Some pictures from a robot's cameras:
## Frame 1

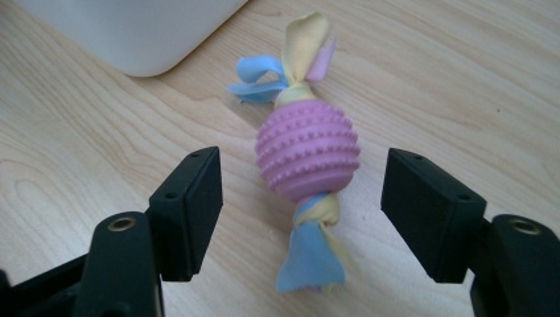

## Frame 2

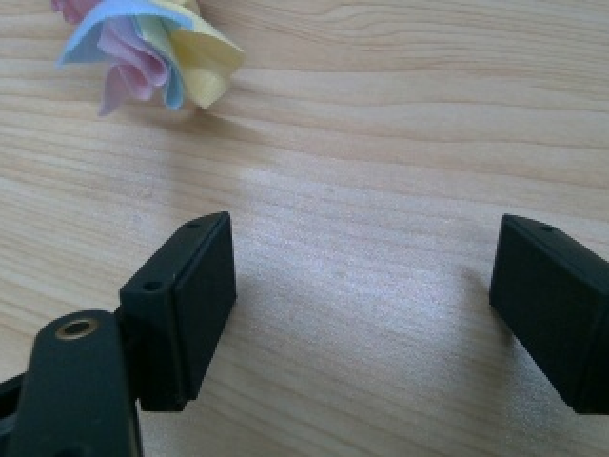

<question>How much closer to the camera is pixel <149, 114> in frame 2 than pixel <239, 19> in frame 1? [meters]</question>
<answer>0.103 meters</answer>
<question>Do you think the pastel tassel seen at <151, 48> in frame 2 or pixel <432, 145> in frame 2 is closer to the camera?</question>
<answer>the pastel tassel seen at <151, 48> in frame 2</answer>
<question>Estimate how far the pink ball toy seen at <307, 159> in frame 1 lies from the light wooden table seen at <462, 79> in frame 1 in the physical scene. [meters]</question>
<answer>~0.163 meters</answer>
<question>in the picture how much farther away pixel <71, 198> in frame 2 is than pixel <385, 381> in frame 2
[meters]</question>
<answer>~0.029 meters</answer>
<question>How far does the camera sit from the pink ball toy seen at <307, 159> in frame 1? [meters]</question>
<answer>~0.135 meters</answer>
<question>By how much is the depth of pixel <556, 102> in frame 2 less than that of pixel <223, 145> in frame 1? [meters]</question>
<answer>0.063 meters</answer>
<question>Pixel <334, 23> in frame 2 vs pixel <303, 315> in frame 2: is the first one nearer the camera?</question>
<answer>nope</answer>
